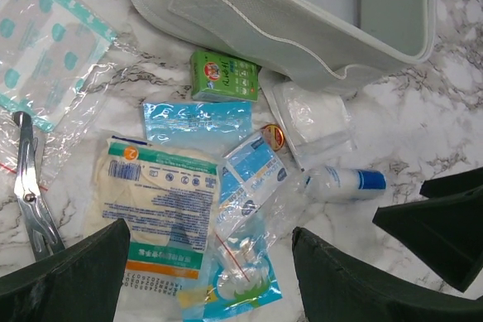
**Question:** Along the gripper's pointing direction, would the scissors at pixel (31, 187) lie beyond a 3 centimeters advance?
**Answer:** yes

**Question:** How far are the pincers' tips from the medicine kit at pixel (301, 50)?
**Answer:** about 16.4 centimeters

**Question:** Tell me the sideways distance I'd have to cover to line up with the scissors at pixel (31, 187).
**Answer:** left: 11.8 centimeters

